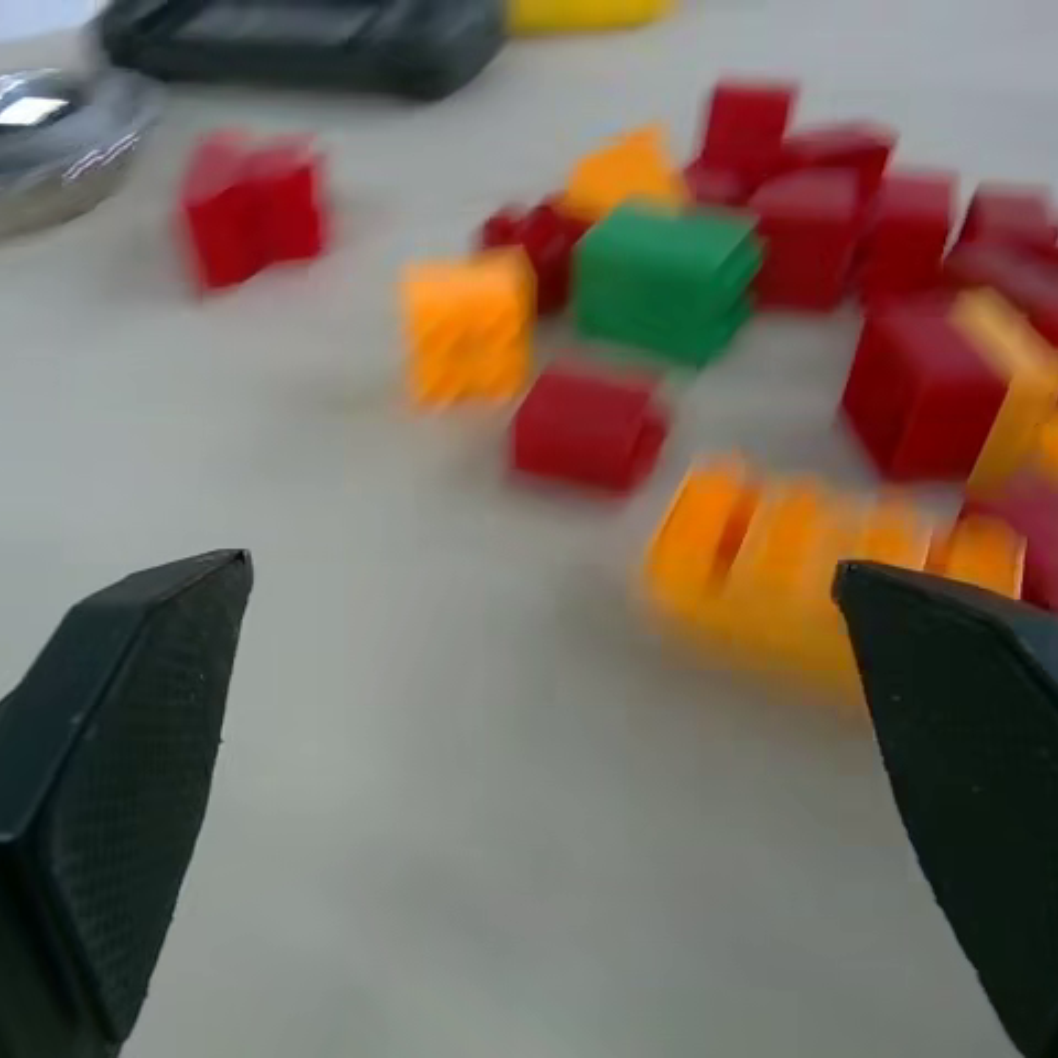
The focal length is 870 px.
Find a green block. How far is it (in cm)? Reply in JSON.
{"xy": [664, 276], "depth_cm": 23.1}
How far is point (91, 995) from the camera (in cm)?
6.4
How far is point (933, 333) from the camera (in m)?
0.196
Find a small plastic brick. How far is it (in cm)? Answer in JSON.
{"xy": [589, 428], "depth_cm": 19.4}
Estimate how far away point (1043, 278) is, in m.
0.217
